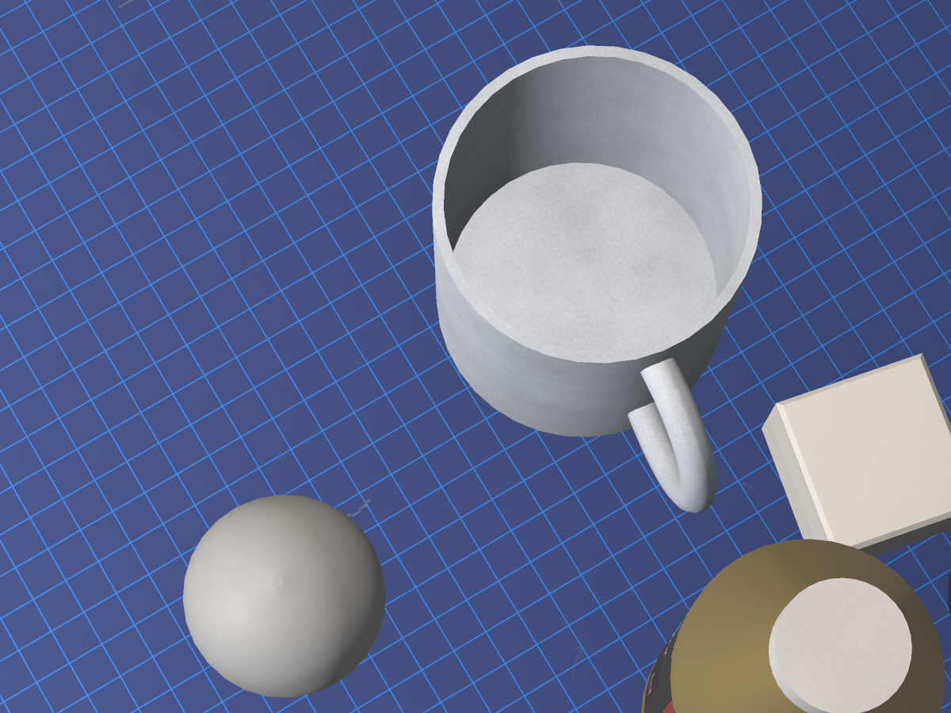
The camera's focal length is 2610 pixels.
Along the camera's viewing axis, the ball located at (284, 596) is 705 millimeters out.
The range from the camera to the bottle located at (801, 639) is 573 millimeters.
Relative to the camera, the block located at (866, 458) sits at a depth of 731 millimeters.
distance from the bottle located at (801, 639) to the mug located at (596, 249) is roughly 231 millimeters
The surface at (588, 89) has a depth from the camera of 720 millimeters.
The image puts the surface at (395, 507) at a depth of 768 millimeters.
In the real scene, the surface at (588, 89) and the block located at (866, 458) are separated by 129 millimeters, point to point.
distance from the ball located at (284, 596) to the surface at (510, 104) is roughly 147 millimeters
